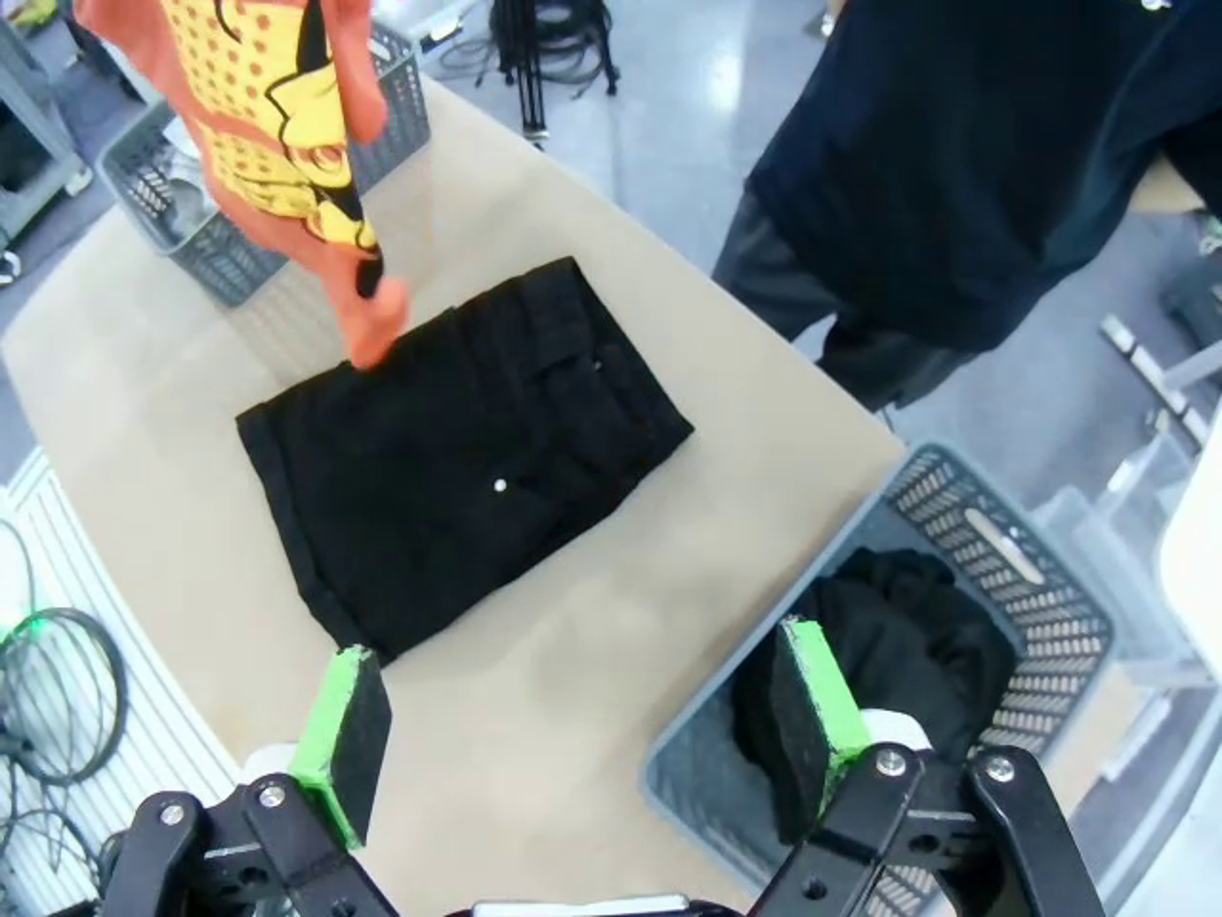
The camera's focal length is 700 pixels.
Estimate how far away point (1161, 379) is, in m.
1.497
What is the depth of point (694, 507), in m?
0.551
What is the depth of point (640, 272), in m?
0.605
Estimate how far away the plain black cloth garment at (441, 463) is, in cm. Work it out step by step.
Actual span ~ 32.8 cm
Opposite edges: (286, 554), (634, 350)
Apparent span = sqrt((634 - 286)**2 + (554 - 350)**2) = 403 px
Distance from the camera = focal length * actual span / apparent span = 700 * 32.8 / 403 = 57.0 cm
